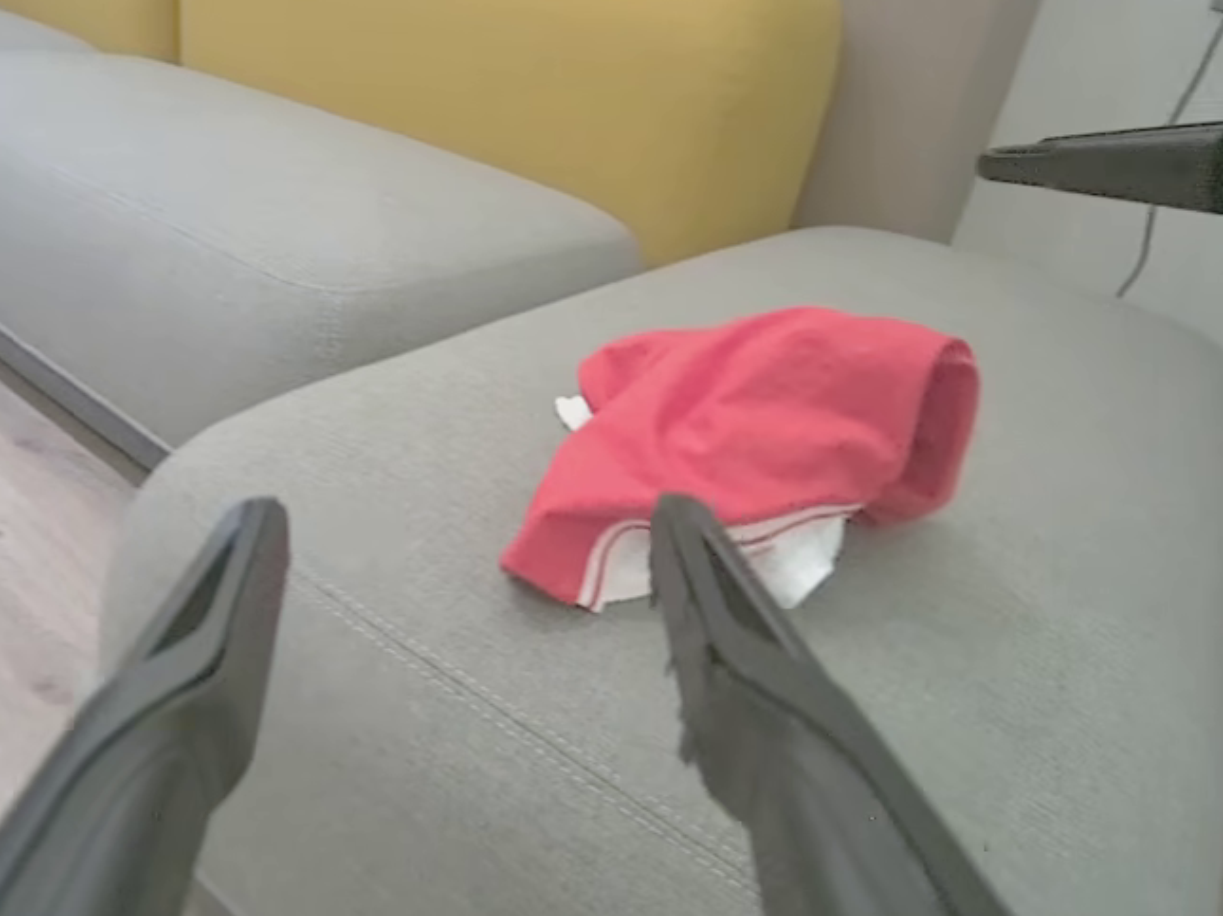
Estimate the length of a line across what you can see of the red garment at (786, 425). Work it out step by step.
Real size: about 20.2 cm
Opposite edges: (535, 493), (977, 374)
Size in the image = sqrt((977 - 535)^2 + (493 - 374)^2) = 458 px
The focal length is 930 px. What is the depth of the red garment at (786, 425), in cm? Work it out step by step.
Depth = focal length * real size / size in the image = 930 * 20.2 / 458 = 41.0 cm
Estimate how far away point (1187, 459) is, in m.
0.693
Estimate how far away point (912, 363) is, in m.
0.401
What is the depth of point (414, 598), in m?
0.435
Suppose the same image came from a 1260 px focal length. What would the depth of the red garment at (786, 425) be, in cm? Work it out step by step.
Depth = focal length * real size / size in the image = 1260 * 20.2 / 458 = 55.6 cm
